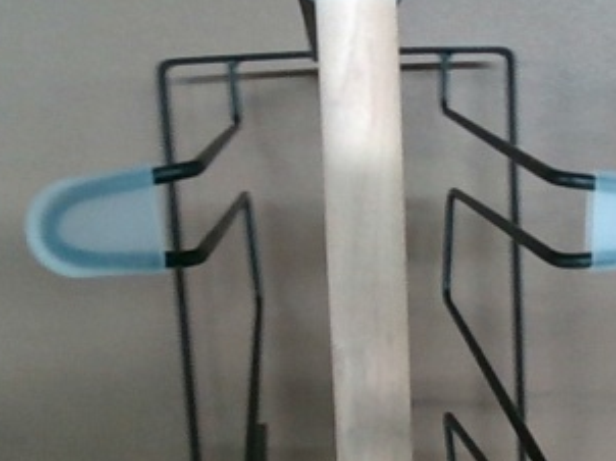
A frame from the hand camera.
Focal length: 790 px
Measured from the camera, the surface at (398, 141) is 13.7 cm away.
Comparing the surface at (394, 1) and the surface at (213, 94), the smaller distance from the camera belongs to the surface at (394, 1).
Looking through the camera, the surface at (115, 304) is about 35.5 cm away.
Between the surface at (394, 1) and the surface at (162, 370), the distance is 25.8 cm.
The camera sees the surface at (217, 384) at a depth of 35.6 cm.
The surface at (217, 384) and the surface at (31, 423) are 8.3 cm apart.
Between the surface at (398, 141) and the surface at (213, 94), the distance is 21.0 cm.
